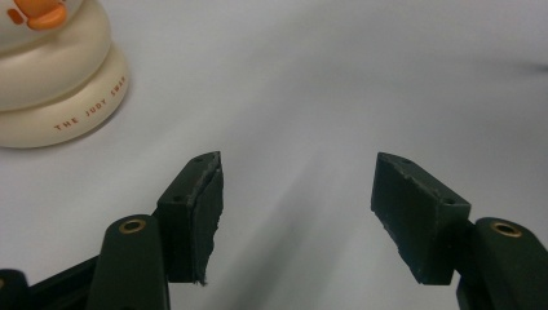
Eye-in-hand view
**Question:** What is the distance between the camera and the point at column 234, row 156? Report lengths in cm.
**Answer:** approx. 18.6 centimetres

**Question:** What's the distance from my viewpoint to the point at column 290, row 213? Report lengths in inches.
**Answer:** approx. 6.6 inches

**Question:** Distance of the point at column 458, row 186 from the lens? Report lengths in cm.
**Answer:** approx. 19.1 centimetres

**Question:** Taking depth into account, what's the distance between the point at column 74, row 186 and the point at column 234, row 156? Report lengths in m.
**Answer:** approx. 0.096 metres

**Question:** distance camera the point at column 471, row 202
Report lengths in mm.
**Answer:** approx. 185 millimetres

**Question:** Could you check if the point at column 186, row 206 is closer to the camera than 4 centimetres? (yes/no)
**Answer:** no

